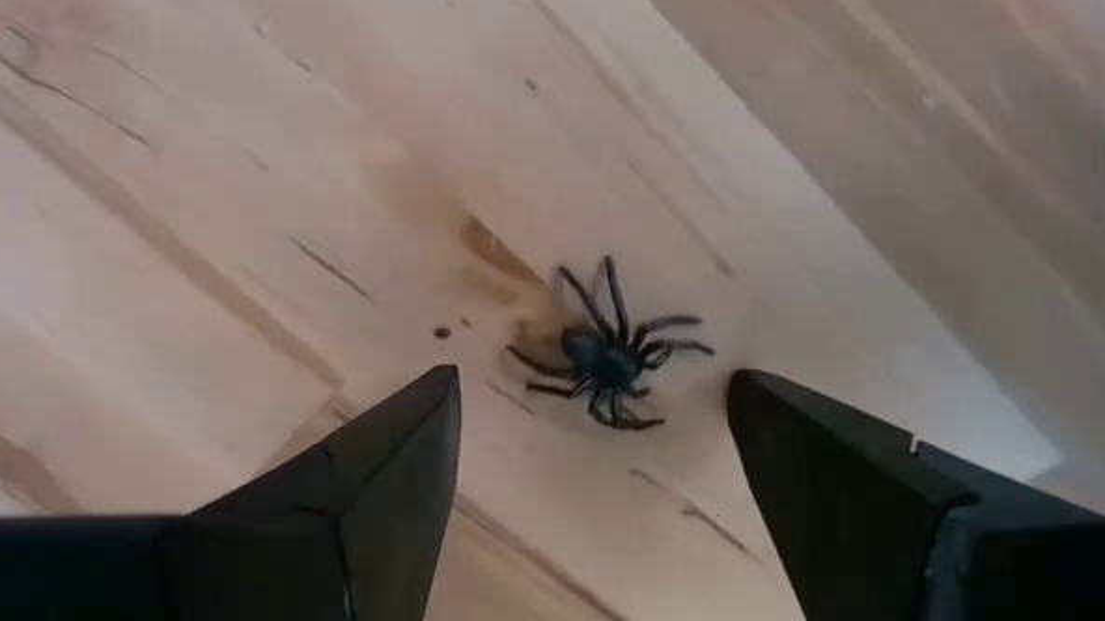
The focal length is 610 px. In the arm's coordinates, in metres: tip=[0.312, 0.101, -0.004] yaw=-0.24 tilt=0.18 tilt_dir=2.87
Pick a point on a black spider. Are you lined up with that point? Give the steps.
Black spider: at (605, 355)
Spot straight below the gripper: (610, 377)
Offset right in the picture ≈ -0.001 m
Offset up in the picture ≈ 0.004 m
Picture right, in the arm's axes = (cos(yaw), sin(yaw)) = (cos(-0.24), sin(-0.24)) = (0.971, -0.238)
Picture up, in the arm's axes = (-sin(yaw), cos(yaw)) = (0.238, 0.971)
Move = offset right * picture right + offset up * picture up = -0.001 * (0.971, -0.238) + 0.004 * (0.238, 0.971) = (0.000, 0.004) m
New position = tip + move = (0.312, 0.101) + (0.000, 0.004) = (0.312, 0.105) m
Distance to move = sqrt(0.000^2 + 0.004^2) = 0.004 m
Lined up (within 0.02 m)? 0.004 < 0.02, so yes
